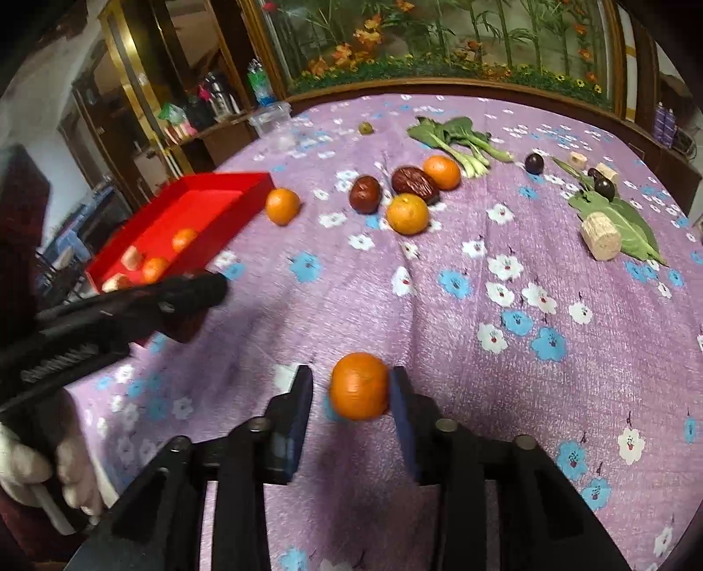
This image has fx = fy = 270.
Say which is nearer to the lens: the surface at [311, 514] or the surface at [375, 184]. surface at [311, 514]
Say which is nearer to the lens: the surface at [333, 162] or the surface at [320, 266]. surface at [320, 266]
Say which is nearer to the lens: the surface at [319, 245] or the surface at [382, 131]. surface at [319, 245]
What's the as-the-crow-flies distance from the surface at [320, 266] to the surface at [311, 514], in mm? Just the number. 167
In this picture, how far from the camera is the surface at [352, 158], in mm? Just the number. 327
What's the distance between the surface at [333, 162] and the surface at [382, 131], in mm? Just the number. 125
